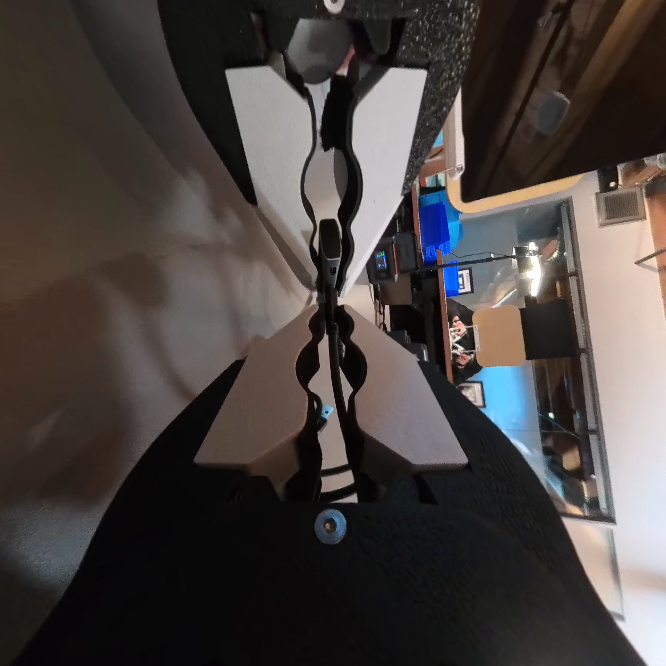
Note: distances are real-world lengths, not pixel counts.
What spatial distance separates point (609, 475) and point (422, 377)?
14.630 feet

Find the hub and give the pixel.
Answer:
(329,241)

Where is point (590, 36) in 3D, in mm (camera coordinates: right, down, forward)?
(360, -415, 391)

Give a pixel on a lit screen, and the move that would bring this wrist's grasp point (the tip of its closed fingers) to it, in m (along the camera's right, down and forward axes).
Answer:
(381, 260), offset (0.087, -0.116, 0.346)

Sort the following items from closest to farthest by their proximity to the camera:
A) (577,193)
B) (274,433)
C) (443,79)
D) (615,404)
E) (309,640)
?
(309,640)
(274,433)
(443,79)
(615,404)
(577,193)

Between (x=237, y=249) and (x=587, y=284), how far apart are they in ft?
14.138

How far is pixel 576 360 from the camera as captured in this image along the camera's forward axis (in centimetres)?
330.7

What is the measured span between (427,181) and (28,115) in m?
4.060

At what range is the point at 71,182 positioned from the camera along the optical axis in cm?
9.8

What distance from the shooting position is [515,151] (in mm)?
452

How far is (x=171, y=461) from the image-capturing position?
0.065m

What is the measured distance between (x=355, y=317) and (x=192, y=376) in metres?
0.087

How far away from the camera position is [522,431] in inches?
135.13

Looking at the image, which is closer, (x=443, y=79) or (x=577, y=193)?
(x=443, y=79)

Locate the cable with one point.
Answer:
[336,378]

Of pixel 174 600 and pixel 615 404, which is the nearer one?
pixel 174 600

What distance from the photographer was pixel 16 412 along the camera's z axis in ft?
0.266

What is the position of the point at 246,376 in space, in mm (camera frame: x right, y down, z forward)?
(-28, 14, 89)

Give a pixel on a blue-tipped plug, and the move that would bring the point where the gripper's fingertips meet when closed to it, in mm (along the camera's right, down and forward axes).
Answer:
[326, 410], offset (-7, 92, 130)

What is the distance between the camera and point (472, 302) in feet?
12.230

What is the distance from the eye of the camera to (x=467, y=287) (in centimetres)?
251.1

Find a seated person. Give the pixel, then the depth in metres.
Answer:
(464,346), 1.706 metres
